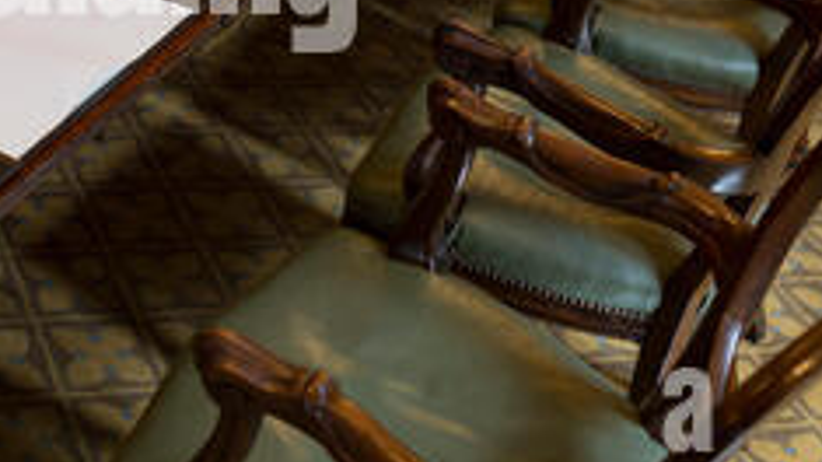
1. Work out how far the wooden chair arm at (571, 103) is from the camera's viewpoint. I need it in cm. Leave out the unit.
248.9
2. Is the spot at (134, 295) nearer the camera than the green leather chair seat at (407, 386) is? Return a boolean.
False
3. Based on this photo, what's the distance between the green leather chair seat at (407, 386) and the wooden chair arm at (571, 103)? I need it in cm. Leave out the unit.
37.0
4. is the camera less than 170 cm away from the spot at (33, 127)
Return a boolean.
False
